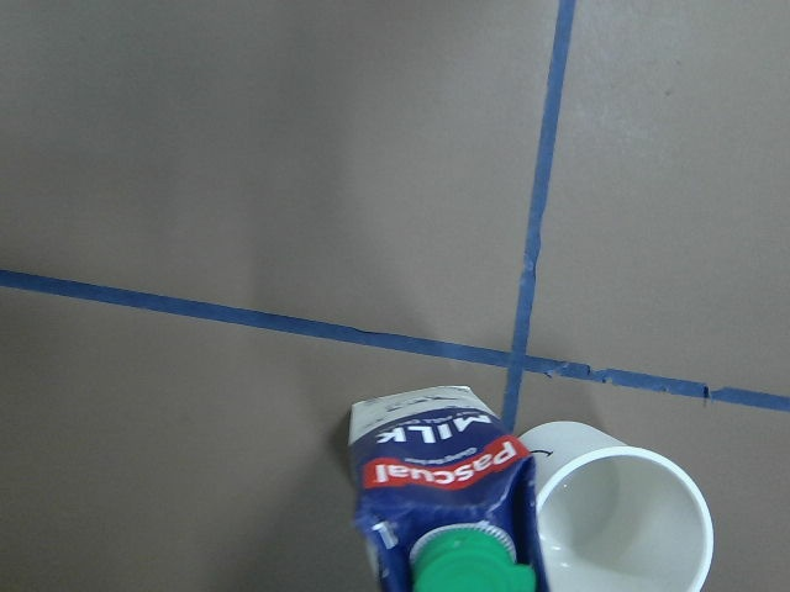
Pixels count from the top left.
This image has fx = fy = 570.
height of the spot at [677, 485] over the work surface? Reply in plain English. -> Its height is 8.2cm.
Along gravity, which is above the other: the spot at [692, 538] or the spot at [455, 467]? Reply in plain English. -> It's the spot at [455, 467].
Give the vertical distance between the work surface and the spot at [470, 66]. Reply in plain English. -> It's 0.0cm up.
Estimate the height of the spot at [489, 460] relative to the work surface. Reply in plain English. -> It's 14.4cm up.
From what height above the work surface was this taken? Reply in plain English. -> It's 35.6cm up.
